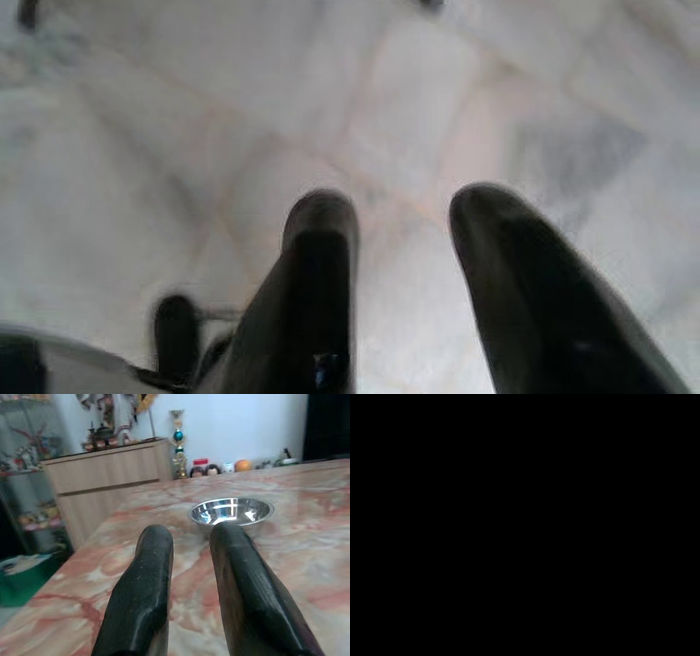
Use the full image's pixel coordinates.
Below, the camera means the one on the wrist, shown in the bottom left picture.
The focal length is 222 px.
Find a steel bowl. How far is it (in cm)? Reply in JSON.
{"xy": [232, 511], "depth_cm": 42.4}
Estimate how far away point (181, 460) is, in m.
1.473
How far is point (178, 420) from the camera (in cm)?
145.4
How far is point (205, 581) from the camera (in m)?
0.284
